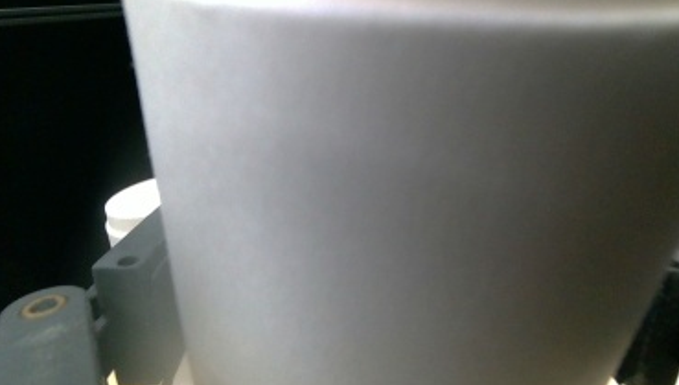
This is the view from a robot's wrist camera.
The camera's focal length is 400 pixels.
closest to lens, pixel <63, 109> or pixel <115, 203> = Pixel <115, 203>.
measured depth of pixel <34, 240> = 1024 mm.
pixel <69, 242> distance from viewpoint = 1086 mm.
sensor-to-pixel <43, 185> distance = 1030 mm.
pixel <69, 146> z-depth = 1072 mm.
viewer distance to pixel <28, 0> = 986 mm.
